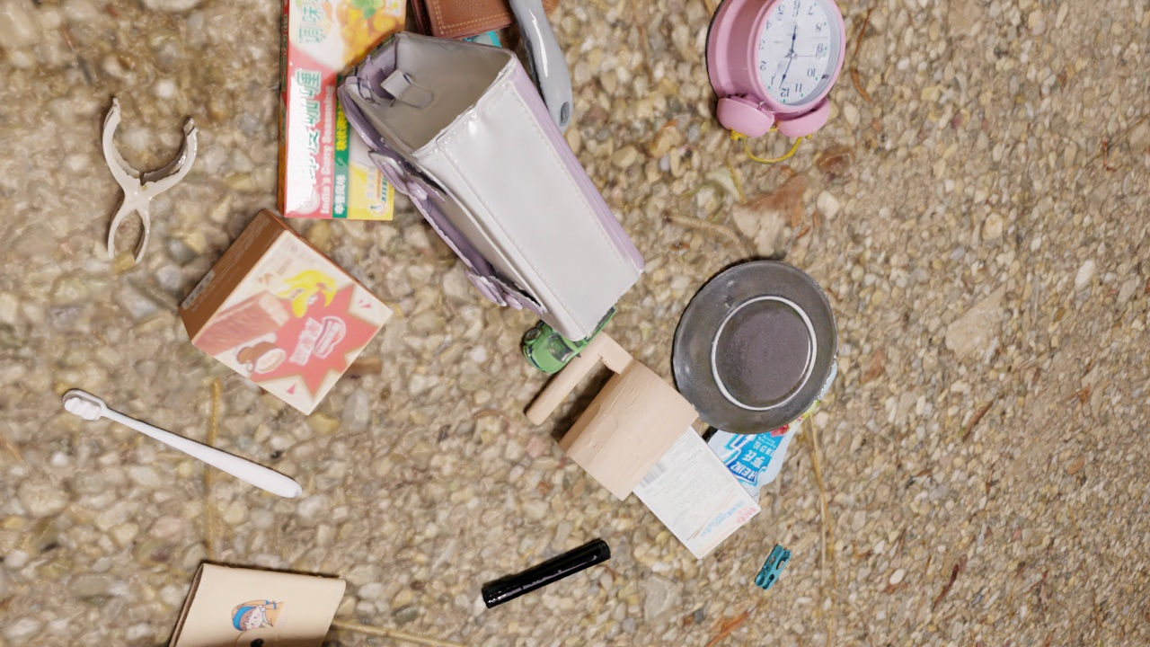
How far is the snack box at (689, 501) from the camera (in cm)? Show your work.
Edge pixels: (661, 456), (734, 531)
Physical size ~ 10.5 cm
Apparent size = sqrt((734 - 661)**2 + (531 - 456)**2) = 105 px
Focal length ~ 820 px
Depth = focal length * physical size / apparent size = 820 * 10.5 / 105 = 82.0 cm
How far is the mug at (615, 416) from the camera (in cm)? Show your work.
Edge pixels: (563, 369), (661, 458)
Physical size ~ 11.9 cm
Apparent size = sqrt((661 - 563)**2 + (458 - 369)**2) = 132 px
Depth = focal length * physical size / apparent size = 820 * 11.9 / 132 = 73.9 cm
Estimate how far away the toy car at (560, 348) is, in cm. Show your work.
Edge pixels: (539, 370), (614, 307)
Physical size ~ 8.5 cm
Apparent size = sqrt((614 - 539)**2 + (370 - 307)**2) = 98 px
Depth = focal length * physical size / apparent size = 820 * 8.5 / 98 = 71.1 cm
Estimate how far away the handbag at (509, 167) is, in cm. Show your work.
Edge pixels: (389, 37), (595, 327)
Physical size ~ 24.2 cm
Apparent size = sqrt((595 - 389)**2 + (327 - 37)**2) = 356 px
Depth = focal length * physical size / apparent size = 820 * 24.2 / 356 = 55.7 cm
